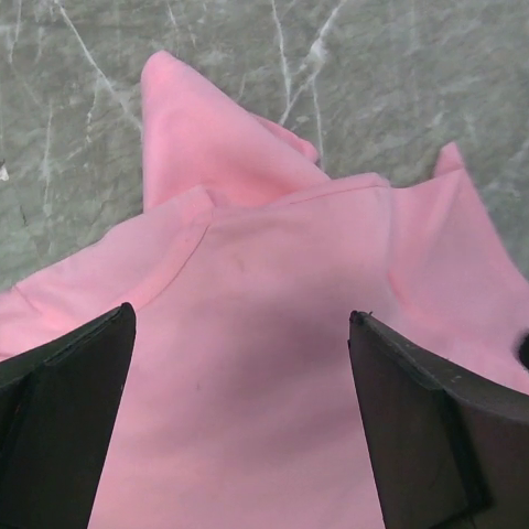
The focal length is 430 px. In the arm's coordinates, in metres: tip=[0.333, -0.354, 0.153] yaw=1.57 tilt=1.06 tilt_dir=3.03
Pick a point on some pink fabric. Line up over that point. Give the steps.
Pink fabric: pixel (250, 256)
Where the gripper would land: (215, 326)
Offset right in the picture ≈ 0.018 m
Offset up in the picture ≈ 0.038 m
Picture right, in the arm's axes = (cos(yaw), sin(yaw)) = (cos(1.57), sin(1.57)) = (0.001, 1.000)
Picture up, in the arm's axes = (-sin(yaw), cos(yaw)) = (-1.000, 0.001)
Move = offset right × picture right + offset up × picture up = 0.018 × (0.001, 1.000) + 0.038 × (-1.000, 0.001) = (-0.038, 0.018) m
New position = tip + move = (0.333, -0.354) + (-0.038, 0.018) = (0.295, -0.336) m
Length of the move = √((-0.038)² + 0.018²) = 0.042 m
Lined up before the move (within 0.02 m)? 0.042 ≥ 0.02, so no
